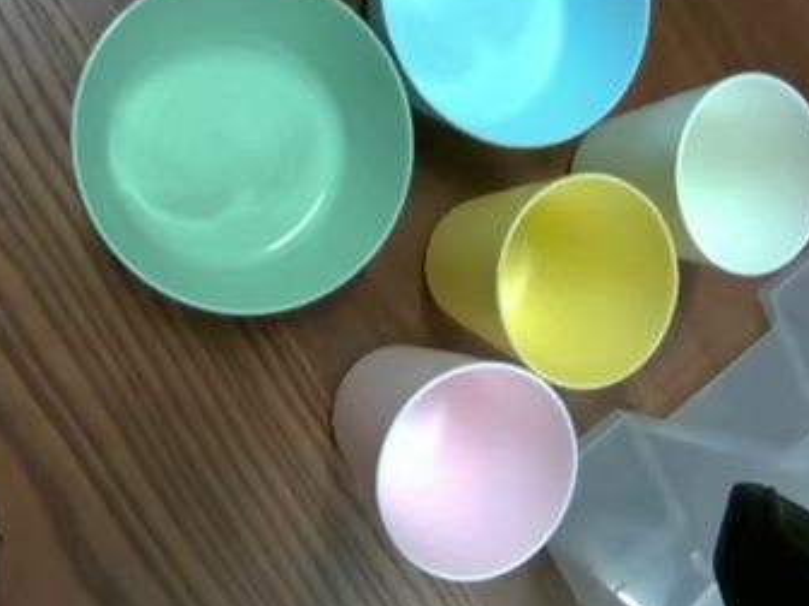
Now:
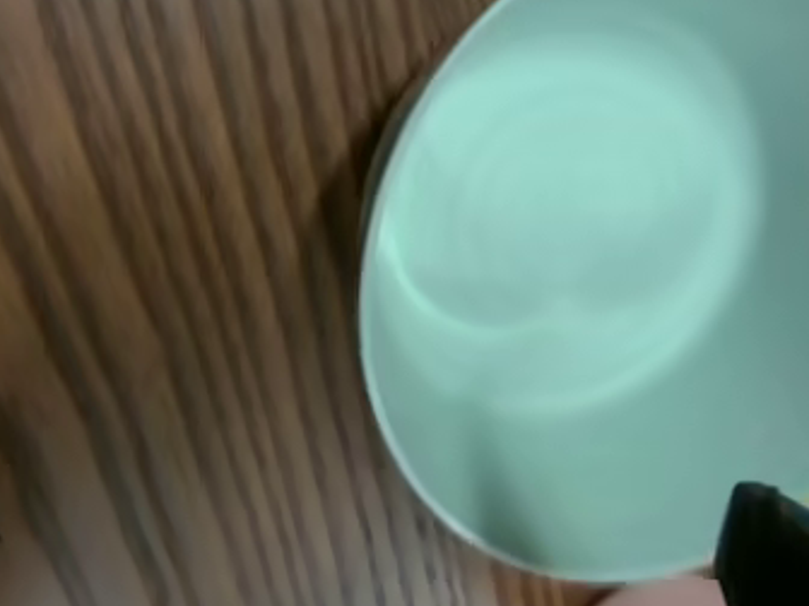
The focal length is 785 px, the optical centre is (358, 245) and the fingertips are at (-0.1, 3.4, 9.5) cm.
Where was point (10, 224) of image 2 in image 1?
out of view
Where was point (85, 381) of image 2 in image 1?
out of view
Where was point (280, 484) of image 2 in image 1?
[115, 344]
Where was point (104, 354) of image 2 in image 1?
out of view
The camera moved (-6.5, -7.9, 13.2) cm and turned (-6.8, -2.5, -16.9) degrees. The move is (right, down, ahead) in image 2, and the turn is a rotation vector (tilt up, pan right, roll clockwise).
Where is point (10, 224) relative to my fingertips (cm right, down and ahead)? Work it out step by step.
Match in image 1: out of view, so can't triangulate
Depth ≈ 14.8 cm
Right of the camera = (x - centre x) * depth / focal length = (10 - 358) * 14.8 / 785 = -6.6 cm
Down from the camera = (y - centre y) * depth / focal length = (224 - 245) * 14.8 / 785 = -0.4 cm
Offset = (right, down, depth) - fingertips = (-6.6, -0.4, 14.8) - (-0.1, 3.4, 9.5) = (-6.5, -3.8, 5.3) cm
Between the fingers? no
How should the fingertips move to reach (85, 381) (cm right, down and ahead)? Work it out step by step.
Match in image 1: out of view, so can't triangulate
Depth ≈ 16.0 cm
Right of the camera = (x - centre x) * depth / focal length = (85 - 358) * 16.0 / 785 = -5.6 cm
Down from the camera = (y - centre y) * depth / focal length = (381 - 245) * 16.0 / 785 = 2.8 cm
Offset = (right, down, depth) - fingertips = (-5.6, 2.8, 16.0) - (-0.1, 3.4, 9.5) = (-5.5, -0.6, 6.5) cm
Between the fingers? no
